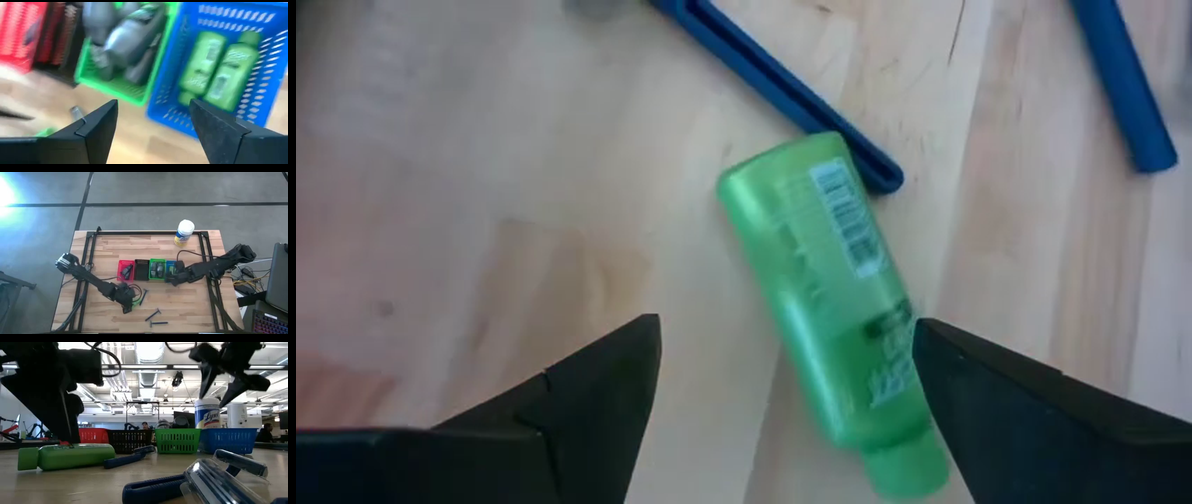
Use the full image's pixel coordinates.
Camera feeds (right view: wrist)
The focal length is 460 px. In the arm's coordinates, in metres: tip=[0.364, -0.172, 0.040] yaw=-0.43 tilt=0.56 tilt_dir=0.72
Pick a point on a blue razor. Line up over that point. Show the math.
Blue razor: pixel (772, 87)
Where the gripper would land: (776, 335)
Gap right in the picture ~ 0.002 m
Gap up in the picture ~ 0.074 m
Picture right, in the arm's axes = (cos(yaw), sin(yaw)) = (cos(-0.43), sin(-0.43)) = (0.909, -0.417)
Picture up, in the arm's axes = (-sin(yaw), cos(yaw)) = (0.417, 0.909)
Move = gap right * picture right + gap up * picture up = 0.002 * (0.909, -0.417) + 0.074 * (0.417, 0.909) = (0.033, 0.066) m
Target = tip + move = (0.364, -0.172) + (0.033, 0.066) = (0.397, -0.106) m
Distance to move = sqrt(0.033**2 + 0.066**2) = 0.074 m
Lined up before moving (within 0.02 m)? 0.074 >= 0.02, so no
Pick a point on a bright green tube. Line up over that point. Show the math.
Bright green tube: pixel (835, 299)
Where the gripper would land: (776, 335)
Gap right in the picture ~ 0.013 m
Gap up in the picture ~ 0.008 m
Picture right, in the arm's axes = (cos(yaw), sin(yaw)) = (cos(-0.43), sin(-0.43)) = (0.909, -0.417)
Picture up, in the arm's axes = (-sin(yaw), cos(yaw)) = (0.417, 0.909)
Move = gap right * picture right + gap up * picture up = 0.013 * (0.909, -0.417) + 0.008 * (0.417, 0.909) = (0.015, 0.002) m
Target = tip + move = (0.364, -0.172) + (0.015, 0.002) = (0.379, -0.170) m
Distance to move = sqrt(0.015**2 + 0.002**2) = 0.015 m
Lined up before moving (within 0.02 m)? 0.015 < 0.02, so yes
